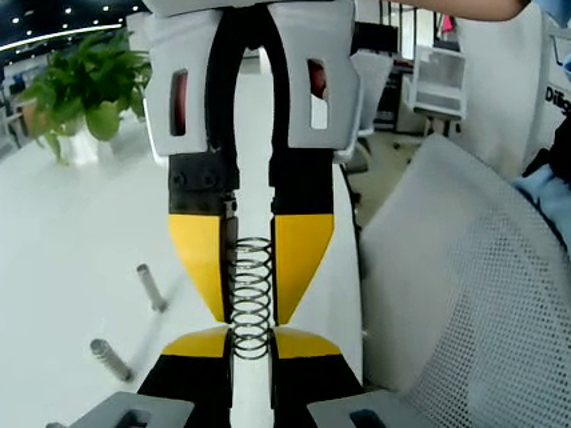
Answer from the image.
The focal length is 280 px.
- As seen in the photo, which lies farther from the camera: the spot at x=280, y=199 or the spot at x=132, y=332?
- The spot at x=132, y=332 is further away.
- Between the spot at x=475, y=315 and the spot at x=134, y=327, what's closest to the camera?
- The spot at x=475, y=315 sits closer.
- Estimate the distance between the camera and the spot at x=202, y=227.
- Around 97 millimeters.
